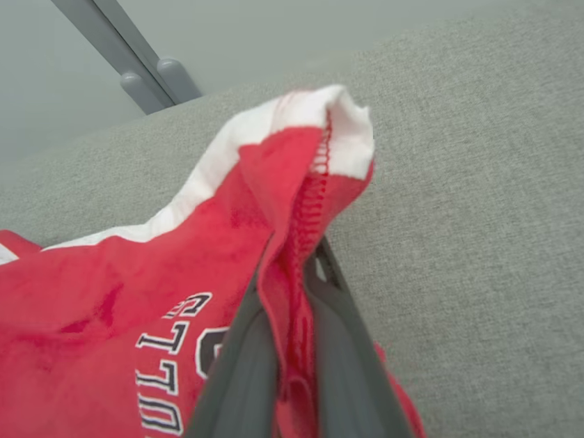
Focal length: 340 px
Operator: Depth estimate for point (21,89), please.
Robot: 54.5 cm
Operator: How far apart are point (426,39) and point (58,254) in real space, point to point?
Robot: 27.9 cm
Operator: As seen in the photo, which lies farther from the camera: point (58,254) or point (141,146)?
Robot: point (141,146)
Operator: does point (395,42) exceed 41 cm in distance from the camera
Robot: no
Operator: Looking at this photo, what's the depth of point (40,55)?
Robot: 49.6 cm
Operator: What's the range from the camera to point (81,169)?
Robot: 27.6 cm
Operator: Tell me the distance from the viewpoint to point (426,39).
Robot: 24.8 cm
